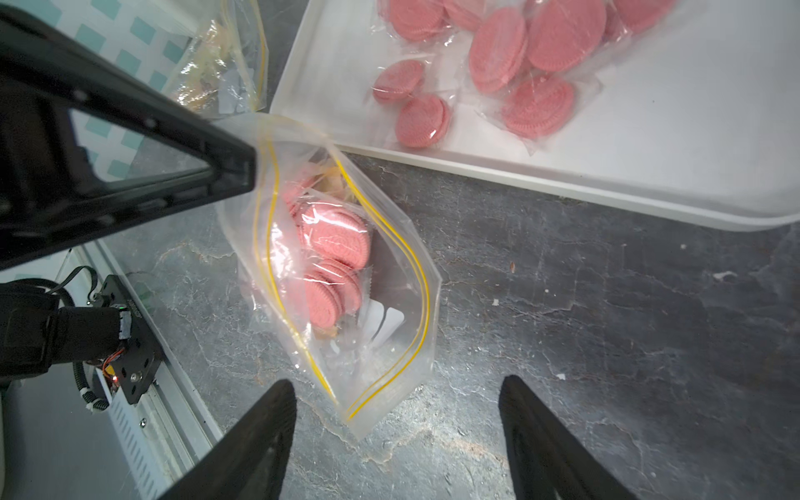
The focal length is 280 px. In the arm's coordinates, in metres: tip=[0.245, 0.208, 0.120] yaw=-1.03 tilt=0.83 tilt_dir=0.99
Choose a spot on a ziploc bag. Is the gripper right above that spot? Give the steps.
Ziploc bag: pixel (362, 243)
Going straight down, the gripper lands at: (464, 363)
Gap right in the picture ≈ -0.048 m
Gap up in the picture ≈ 0.070 m
Picture right, in the arm's axes = (cos(yaw), sin(yaw)) = (cos(-1.03), sin(-1.03)) = (0.515, -0.857)
Picture up, in the arm's axes = (-sin(yaw), cos(yaw)) = (0.857, 0.515)
Move = gap right * picture right + gap up * picture up = -0.048 * (0.515, -0.857) + 0.070 * (0.857, 0.515) = (0.035, 0.077) m
Target = tip + move = (0.245, 0.208) + (0.035, 0.077) = (0.280, 0.285) m
Length of the move = sqrt(0.035^2 + 0.077^2) = 0.085 m
Lined up (within 0.02 m)? 0.085 >= 0.02, so no
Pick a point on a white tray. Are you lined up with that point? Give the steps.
White tray: pixel (681, 146)
Going straight down, the gripper lands at: (464, 363)
Gap right in the picture ≈ 0.131 m
Gap up in the picture ≈ 0.116 m
Picture right, in the arm's axes = (cos(yaw), sin(yaw)) = (cos(-1.03), sin(-1.03)) = (0.515, -0.857)
Picture up, in the arm's axes = (-sin(yaw), cos(yaw)) = (0.857, 0.515)
Move = gap right * picture right + gap up * picture up = 0.131 * (0.515, -0.857) + 0.116 * (0.857, 0.515) = (0.167, -0.053) m
Target = tip + move = (0.245, 0.208) + (0.167, -0.053) = (0.412, 0.155) m
Length of the move = sqrt(0.167^2 + (-0.053)^2) = 0.175 m
Lined up (within 0.02 m)? 0.175 >= 0.02, so no
